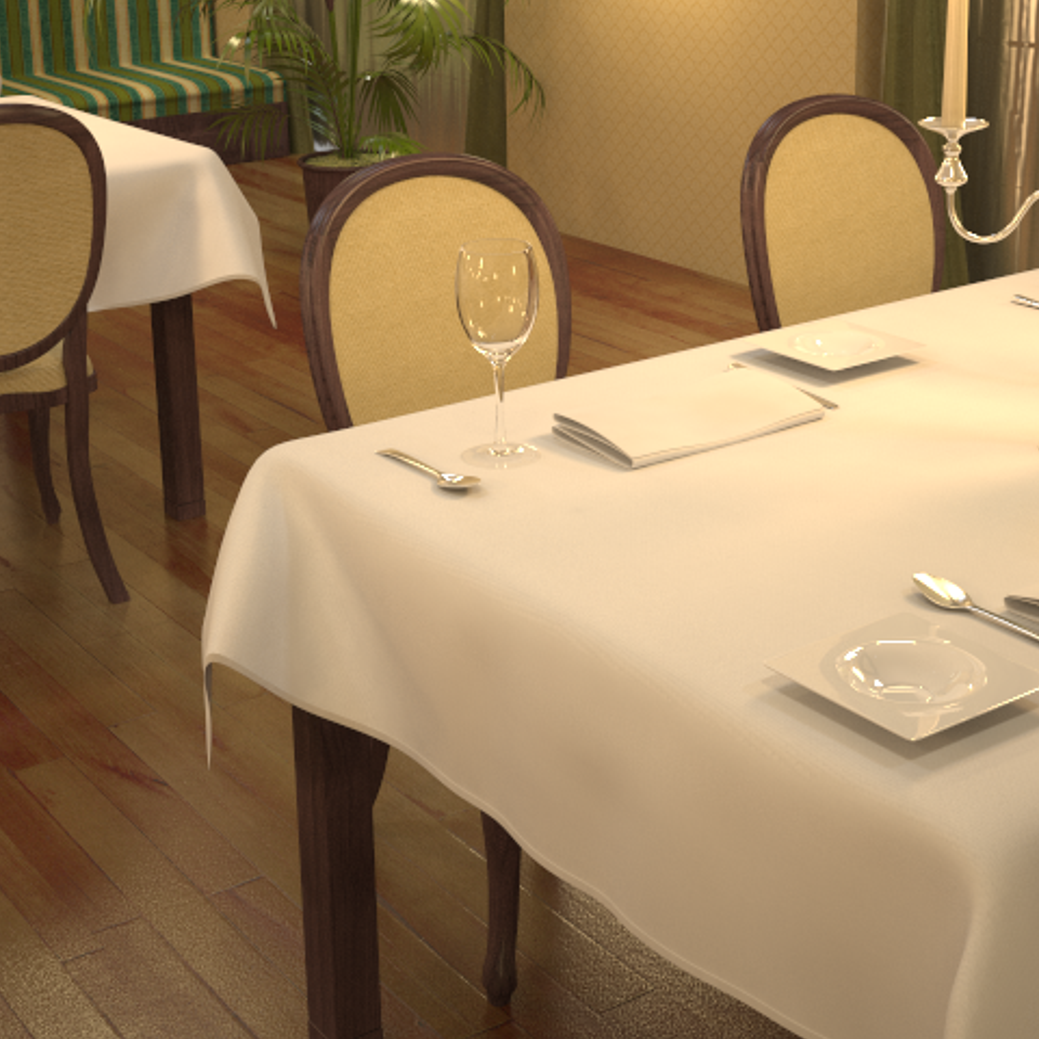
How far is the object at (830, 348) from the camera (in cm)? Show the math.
Opposite edges: (758, 345), (922, 346)
Real size ≈ 20.0 cm
Apparent size = sqrt((922 - 758)^2 + (346 - 345)^2) = 164 px
Focal length ≈ 1920 px
Distance = focal length * real size / apparent size = 1920 * 20.0 / 164 = 234.1 cm
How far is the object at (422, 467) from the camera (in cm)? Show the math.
Opposite edges: (378, 452), (477, 487)
Real size ≈ 10.9 cm
Apparent size = sqrt((477 - 378)^2 + (487 - 452)^2) = 105 px
Distance = focal length * real size / apparent size = 1920 * 10.9 / 105 = 199.3 cm
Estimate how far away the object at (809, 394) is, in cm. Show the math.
Opposite edges: (735, 362), (836, 407)
Real size ≈ 12.9 cm
Apparent size = sqrt((836 - 735)^2 + (407 - 362)^2) = 111 px
Distance = focal length * real size / apparent size = 1920 * 12.9 / 111 = 223.1 cm
